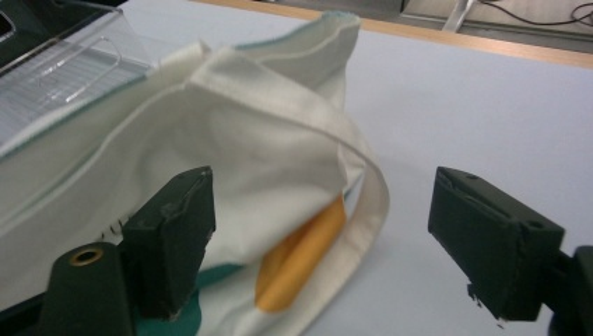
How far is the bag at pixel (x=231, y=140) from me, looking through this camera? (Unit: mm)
Its depth is about 176 millimeters.

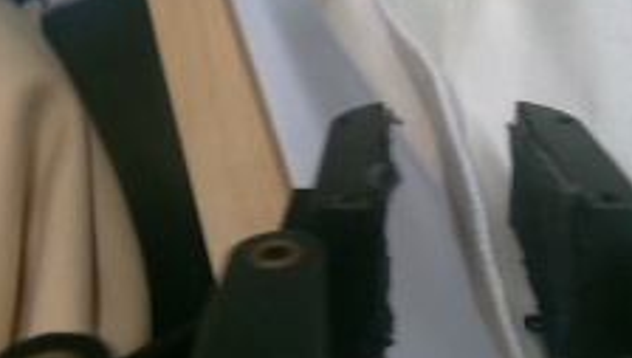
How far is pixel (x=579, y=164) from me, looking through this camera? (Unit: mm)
Its depth is about 81 millimeters.

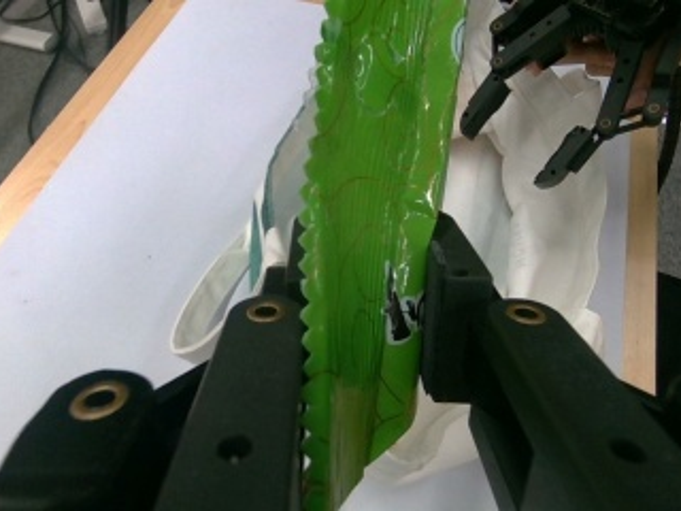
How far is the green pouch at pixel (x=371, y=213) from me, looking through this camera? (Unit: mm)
Its depth is about 87 millimeters.

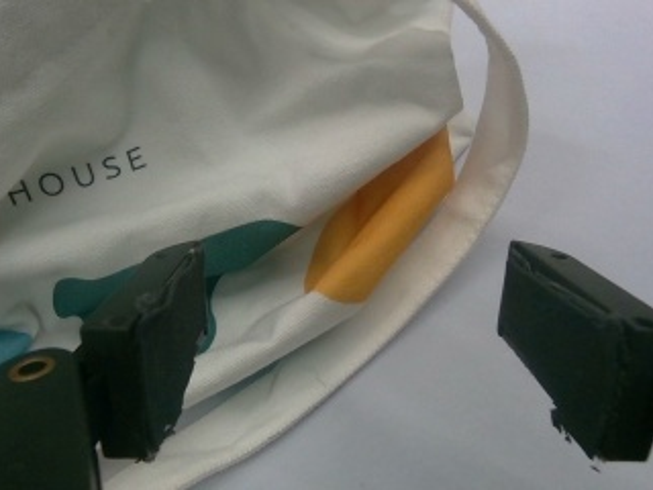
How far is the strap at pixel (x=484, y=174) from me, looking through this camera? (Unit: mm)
Its depth is about 179 millimeters.

